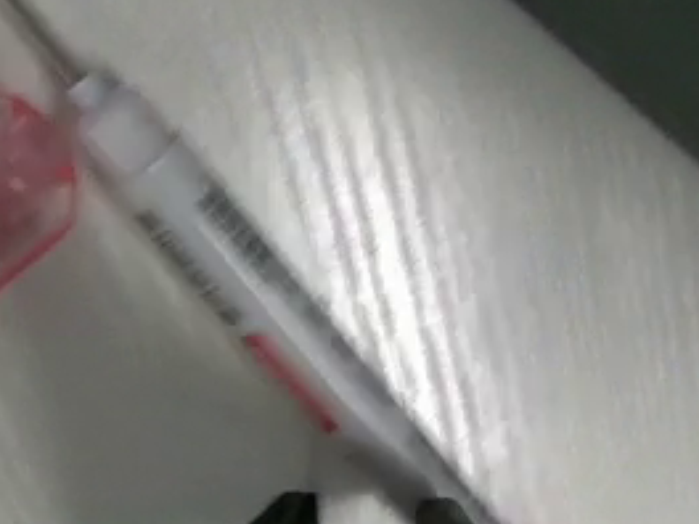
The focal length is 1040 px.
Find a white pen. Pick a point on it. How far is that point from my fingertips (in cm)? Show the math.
Where the fingertips would meet: pixel (361, 506), depth ≈ 14.9 cm
White pen: pixel (197, 226), depth ≈ 13.1 cm
Ahead = object depth - fingertip depth = 13.1 - 14.9 = -1.8 cm
Right of the fingertips ≈ -2.0 cm
Down from the fingertips ≈ -3.7 cm
Distance = √(ahead² + right² + down²) = √((-1.8)² + (-2.0)² + (-3.7)²) = 4.6 cm
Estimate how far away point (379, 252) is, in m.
0.15
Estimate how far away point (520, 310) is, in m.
0.16
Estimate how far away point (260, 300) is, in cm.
13.7
